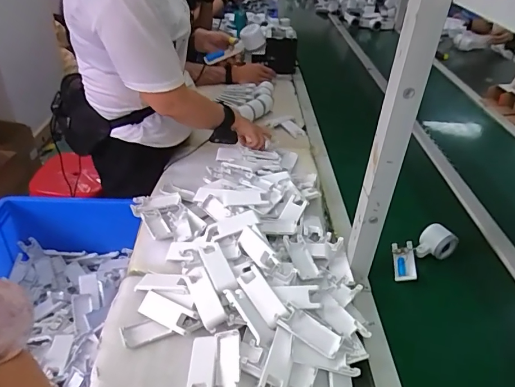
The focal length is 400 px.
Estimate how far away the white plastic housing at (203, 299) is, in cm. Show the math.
Edges: (191, 269), (217, 325)
True size ≈ 10.1 cm
Size in the image = √((217 - 191)² + (325 - 269)²) = 62 px
Distance from the camera = focal length × true size / size in the image = 400 × 10.1 / 62 = 65.2 cm
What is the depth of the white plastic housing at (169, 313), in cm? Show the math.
Edges: (143, 299), (200, 327)
True size ≈ 10.4 cm
Size in the image = √((200 - 143)² + (327 - 299)²) = 64 px
Distance from the camera = focal length × true size / size in the image = 400 × 10.4 / 64 = 65.0 cm
